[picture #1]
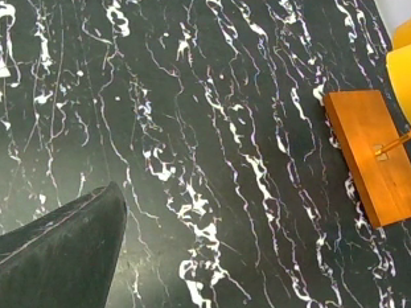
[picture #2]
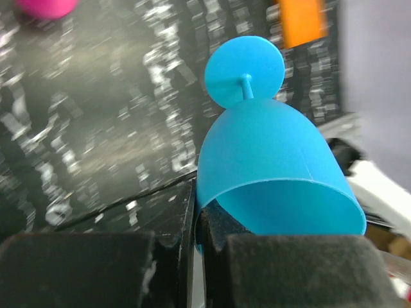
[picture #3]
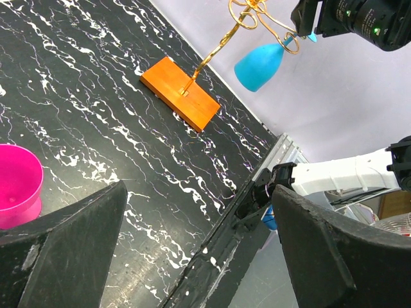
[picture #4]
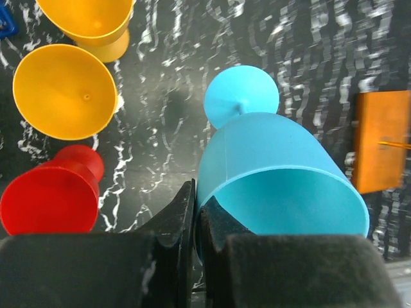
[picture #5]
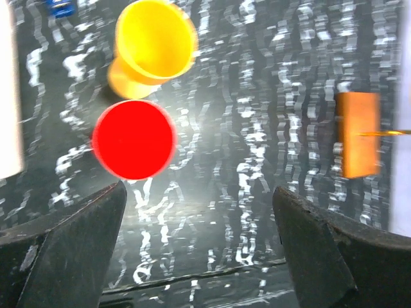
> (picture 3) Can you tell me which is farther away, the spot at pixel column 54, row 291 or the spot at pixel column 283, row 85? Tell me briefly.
The spot at pixel column 283, row 85 is further away.
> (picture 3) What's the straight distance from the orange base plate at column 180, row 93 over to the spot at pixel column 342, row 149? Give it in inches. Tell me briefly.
About 21.3 inches apart.
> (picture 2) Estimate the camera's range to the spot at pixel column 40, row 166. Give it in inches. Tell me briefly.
Close to 13.3 inches.
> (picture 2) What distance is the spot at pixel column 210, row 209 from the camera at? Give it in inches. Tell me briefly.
Roughly 3.9 inches.
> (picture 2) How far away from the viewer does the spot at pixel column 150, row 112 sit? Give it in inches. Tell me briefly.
I'd estimate 16.0 inches.
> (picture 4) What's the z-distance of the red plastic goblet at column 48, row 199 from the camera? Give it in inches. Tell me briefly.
I'd say 10.7 inches.
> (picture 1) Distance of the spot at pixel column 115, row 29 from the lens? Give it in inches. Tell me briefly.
Approximately 25.5 inches.
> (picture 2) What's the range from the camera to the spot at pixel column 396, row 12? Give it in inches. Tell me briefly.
It's 22.4 inches away.
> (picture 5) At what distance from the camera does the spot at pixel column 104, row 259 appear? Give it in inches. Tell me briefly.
The depth is 4.7 inches.
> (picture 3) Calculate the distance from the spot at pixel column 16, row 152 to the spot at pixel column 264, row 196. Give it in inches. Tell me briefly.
My estimate is 20.5 inches.
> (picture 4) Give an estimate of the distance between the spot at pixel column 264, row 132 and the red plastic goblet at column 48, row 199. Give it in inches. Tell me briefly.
approx 10.0 inches
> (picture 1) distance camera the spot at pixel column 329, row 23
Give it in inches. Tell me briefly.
Maybe 33.9 inches.
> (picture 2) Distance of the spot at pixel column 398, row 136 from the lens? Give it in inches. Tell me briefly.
25.9 inches.
